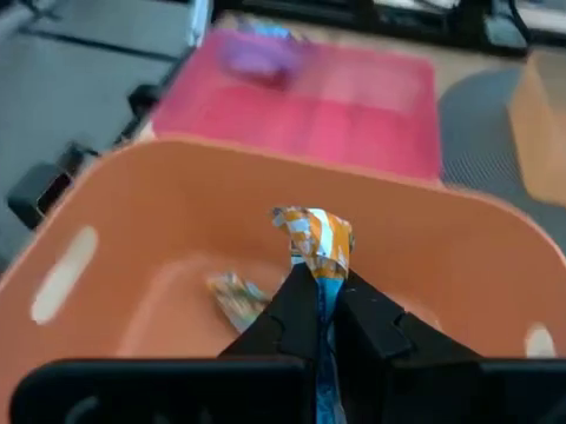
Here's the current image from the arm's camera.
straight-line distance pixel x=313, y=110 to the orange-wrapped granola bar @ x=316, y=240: 37.1 centimetres.
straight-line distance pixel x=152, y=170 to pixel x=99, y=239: 5.4 centimetres.
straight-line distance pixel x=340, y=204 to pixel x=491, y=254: 9.7 centimetres.
